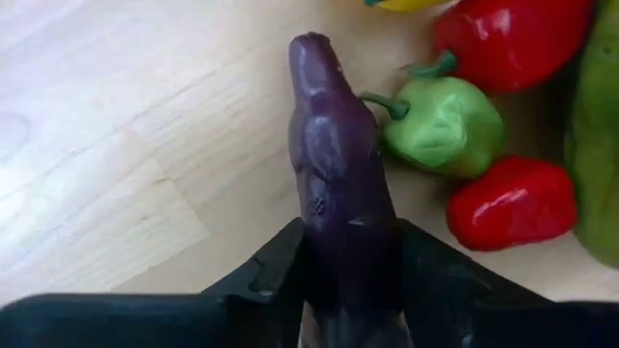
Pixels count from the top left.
**What is the longest dimension of the purple eggplant at 353,235? No need to be exact.**
About 8 cm.

**From this photo, how wide is the green pepper at 443,131? No need to be exact.**
About 3 cm.

**For a 4.6 cm opening, is the purple eggplant at 353,235 narrow enough? Answer yes or no.**
Yes.

